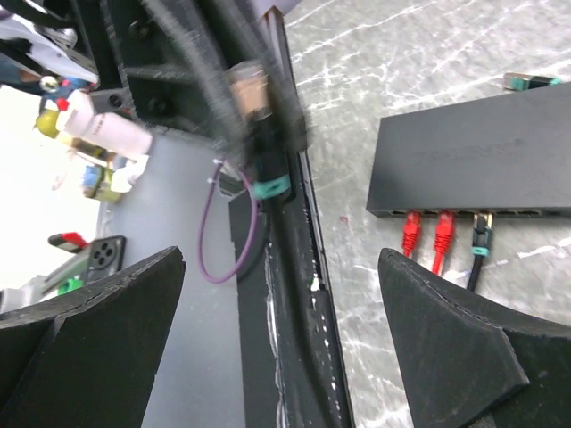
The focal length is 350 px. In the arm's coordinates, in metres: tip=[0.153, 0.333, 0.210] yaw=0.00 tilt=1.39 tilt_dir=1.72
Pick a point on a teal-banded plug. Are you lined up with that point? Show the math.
Teal-banded plug: pixel (518, 82)
Where the gripper would land if lowered vertically: (438, 319)
Error right in the image ≈ 0.106 m
Error up in the image ≈ 0.184 m
Image right, in the arm's axes = (cos(yaw), sin(yaw)) = (cos(0.00), sin(0.00)) = (1.000, 0.000)
Image up, in the arm's axes = (-sin(yaw), cos(yaw)) = (0.000, 1.000)
Move = error right × image right + error up × image up = 0.106 × (1.000, 0.000) + 0.184 × (0.000, 1.000) = (0.106, 0.184) m
Target = tip + move = (0.153, 0.333) + (0.106, 0.184) = (0.259, 0.517) m
Length of the move = √(0.106² + 0.184²) = 0.212 m
Lined up (within 0.02 m)? 0.212 ≥ 0.02, so no
